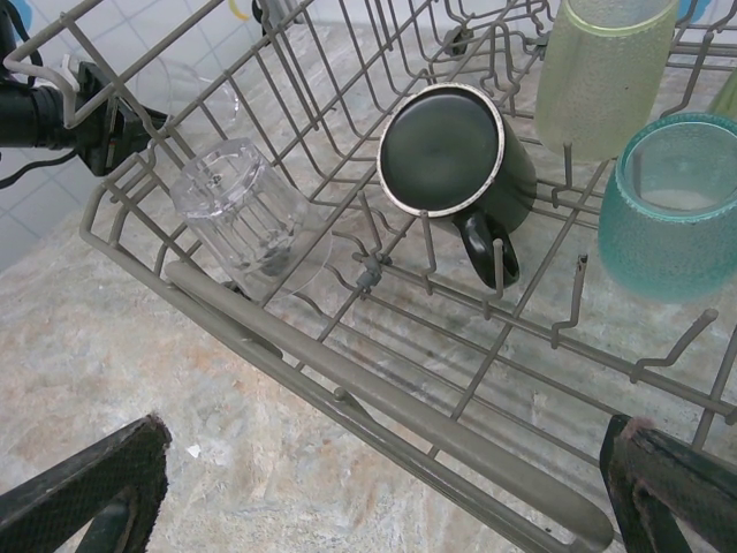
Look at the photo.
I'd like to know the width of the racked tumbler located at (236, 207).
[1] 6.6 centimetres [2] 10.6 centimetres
[1]
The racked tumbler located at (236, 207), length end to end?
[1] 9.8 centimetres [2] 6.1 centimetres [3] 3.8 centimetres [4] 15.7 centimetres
[1]
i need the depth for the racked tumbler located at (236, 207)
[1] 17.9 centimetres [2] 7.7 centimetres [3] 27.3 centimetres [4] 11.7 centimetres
[3]
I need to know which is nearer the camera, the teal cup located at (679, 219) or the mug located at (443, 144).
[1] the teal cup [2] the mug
[1]
